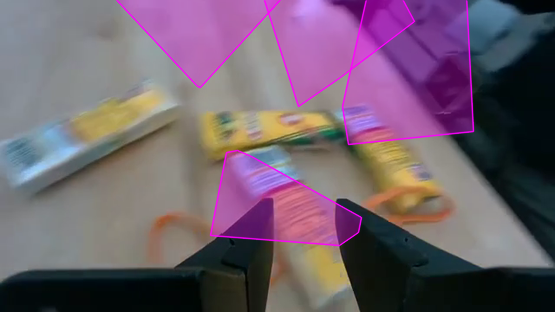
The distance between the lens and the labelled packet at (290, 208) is 16cm.
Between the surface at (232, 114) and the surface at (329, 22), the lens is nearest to the surface at (232, 114).
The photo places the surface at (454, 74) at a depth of 25cm.
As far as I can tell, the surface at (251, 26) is 31cm from the camera.
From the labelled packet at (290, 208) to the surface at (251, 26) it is 24cm.
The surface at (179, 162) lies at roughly 18cm from the camera.
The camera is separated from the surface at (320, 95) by 26cm.
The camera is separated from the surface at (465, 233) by 20cm.
